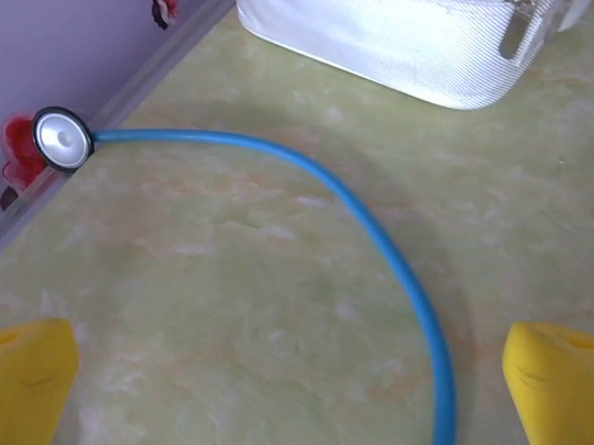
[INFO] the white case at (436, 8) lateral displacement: right: 0.077 m
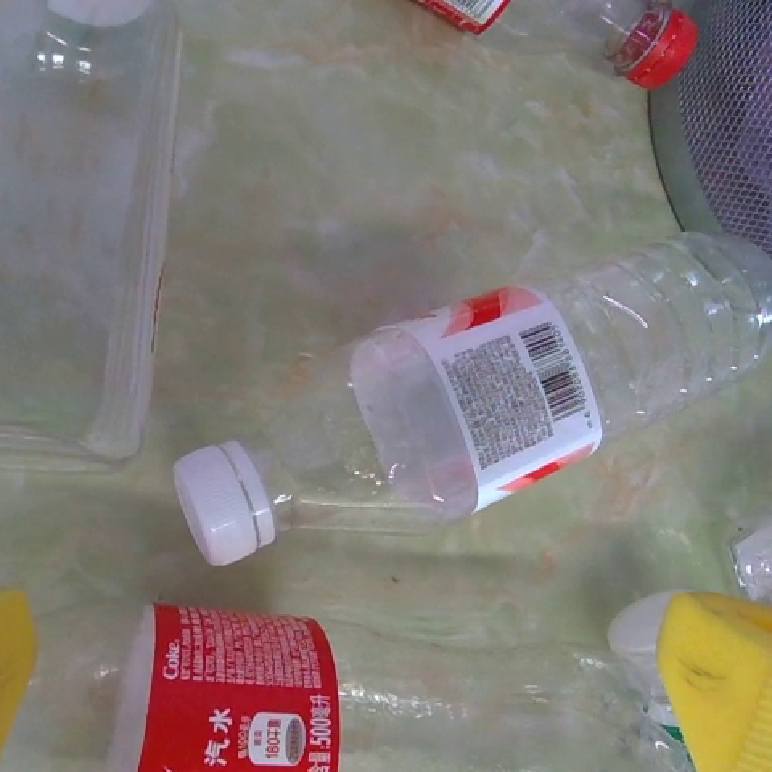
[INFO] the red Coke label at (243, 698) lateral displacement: left: 0.023 m
